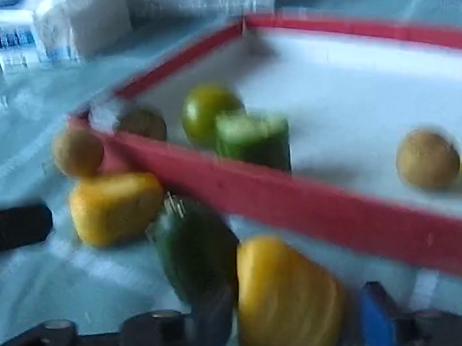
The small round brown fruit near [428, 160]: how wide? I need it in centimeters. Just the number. 3
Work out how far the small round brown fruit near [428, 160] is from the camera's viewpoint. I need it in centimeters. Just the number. 21
